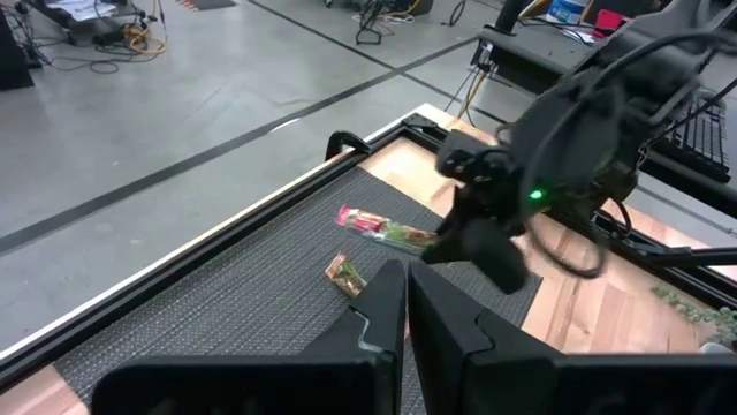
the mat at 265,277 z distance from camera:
47 centimetres
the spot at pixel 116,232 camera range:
149 centimetres
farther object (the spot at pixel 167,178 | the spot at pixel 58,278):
the spot at pixel 167,178
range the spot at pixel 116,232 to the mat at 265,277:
135 centimetres
